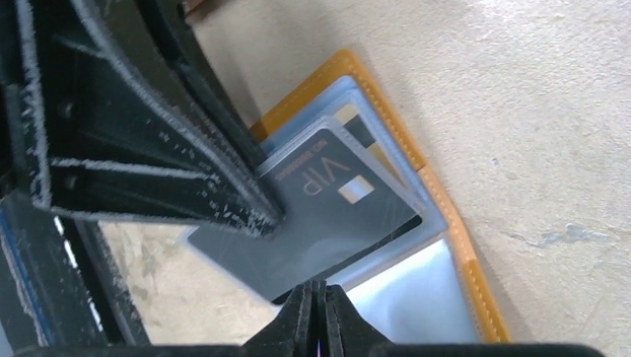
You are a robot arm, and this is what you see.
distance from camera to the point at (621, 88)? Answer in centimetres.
About 14.1 centimetres
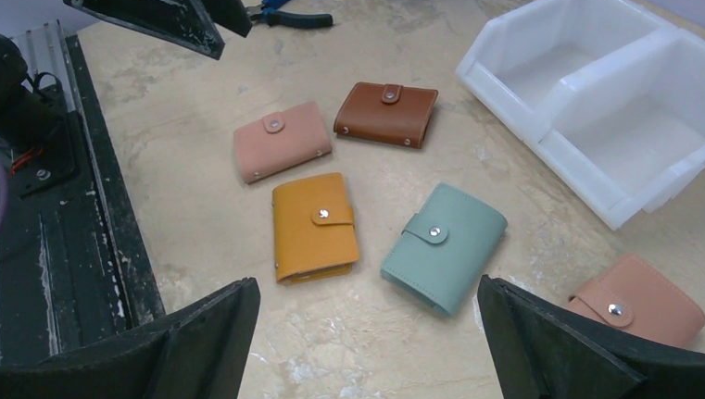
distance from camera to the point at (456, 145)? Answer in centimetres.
About 44.3 centimetres
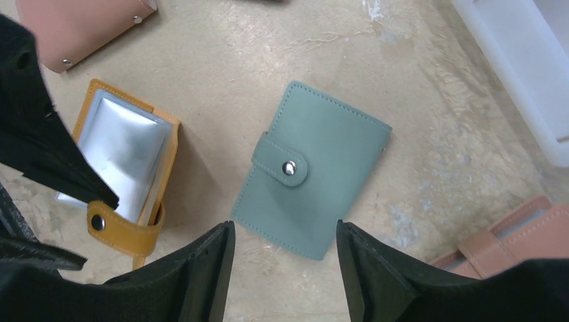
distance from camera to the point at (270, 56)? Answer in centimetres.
About 21.8 centimetres
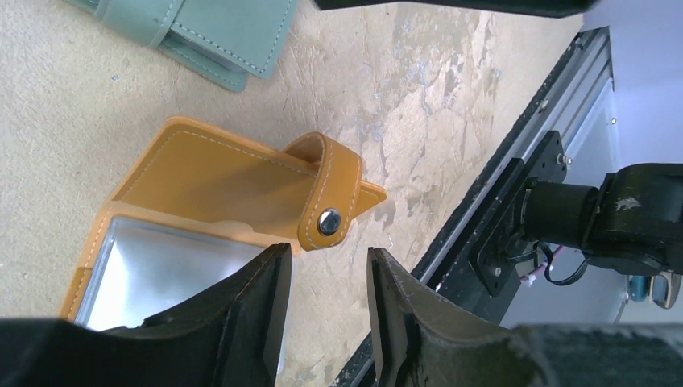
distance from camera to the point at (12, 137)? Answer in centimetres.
About 12.8 centimetres
